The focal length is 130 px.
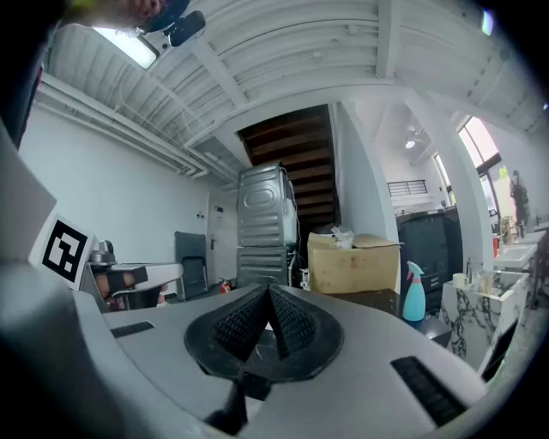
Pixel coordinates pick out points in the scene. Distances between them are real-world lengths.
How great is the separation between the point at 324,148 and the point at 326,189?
65.9cm

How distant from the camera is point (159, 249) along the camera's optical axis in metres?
1.526

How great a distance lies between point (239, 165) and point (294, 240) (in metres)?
1.929

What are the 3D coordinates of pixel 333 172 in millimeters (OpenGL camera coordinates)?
(921, 732, -1856)

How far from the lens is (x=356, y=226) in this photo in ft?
4.930

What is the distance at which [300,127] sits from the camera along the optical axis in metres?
1.496

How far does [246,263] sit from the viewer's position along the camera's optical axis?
44.78 inches

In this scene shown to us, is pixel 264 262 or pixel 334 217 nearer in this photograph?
pixel 264 262

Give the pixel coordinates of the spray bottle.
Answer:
(414,295)

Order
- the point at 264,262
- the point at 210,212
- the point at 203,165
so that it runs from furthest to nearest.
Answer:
the point at 210,212 → the point at 203,165 → the point at 264,262

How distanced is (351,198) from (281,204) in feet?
3.632

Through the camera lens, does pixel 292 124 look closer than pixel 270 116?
No

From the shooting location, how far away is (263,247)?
43.96 inches

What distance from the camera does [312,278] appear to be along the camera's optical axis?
0.724 meters

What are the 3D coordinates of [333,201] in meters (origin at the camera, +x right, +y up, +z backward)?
(1.078, 0.323, -2.233)

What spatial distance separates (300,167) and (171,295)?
2945 mm

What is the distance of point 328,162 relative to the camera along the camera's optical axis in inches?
72.13

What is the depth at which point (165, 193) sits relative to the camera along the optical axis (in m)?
1.705
